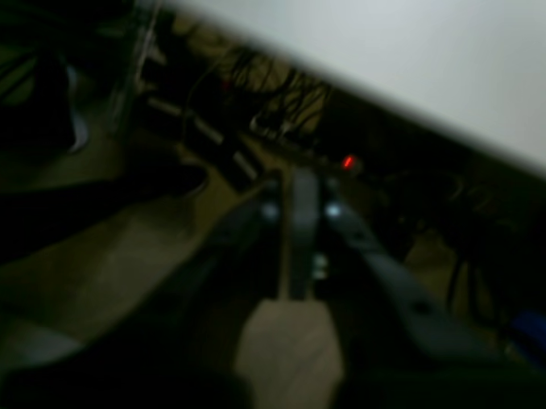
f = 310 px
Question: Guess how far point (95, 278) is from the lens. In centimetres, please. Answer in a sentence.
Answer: From the viewpoint of this photo, point (95, 278) is 114.0 centimetres away.

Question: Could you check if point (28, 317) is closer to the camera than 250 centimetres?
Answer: yes

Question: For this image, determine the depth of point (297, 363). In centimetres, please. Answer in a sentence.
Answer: The estimated depth of point (297, 363) from the camera is 103.8 centimetres.

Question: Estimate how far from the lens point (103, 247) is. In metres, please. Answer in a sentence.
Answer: The distance from the camera to point (103, 247) is 1.108 metres.

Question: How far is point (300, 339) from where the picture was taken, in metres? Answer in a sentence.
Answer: Point (300, 339) lies at roughly 1.026 metres from the camera.

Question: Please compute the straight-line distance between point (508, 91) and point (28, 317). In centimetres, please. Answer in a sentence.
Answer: Taking depth into account, point (508, 91) and point (28, 317) are 158.7 centimetres apart.

